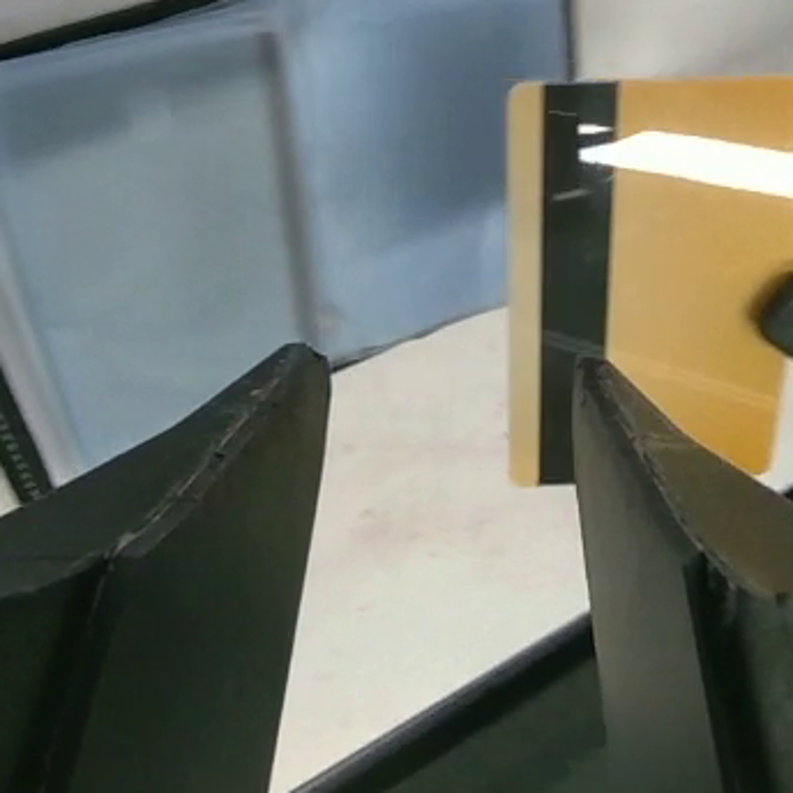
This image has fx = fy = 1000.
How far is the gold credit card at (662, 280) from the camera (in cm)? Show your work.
Actual size ≈ 4.8 cm
Endpoints: (511, 282), (776, 279)
Apparent size = √((776 − 511)² + (282 − 279)²) = 265 px
Depth = focal length × actual size / apparent size = 1000 × 4.8 / 265 = 18.1 cm
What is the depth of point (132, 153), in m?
0.195
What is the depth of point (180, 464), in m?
0.097
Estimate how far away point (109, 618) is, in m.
0.066
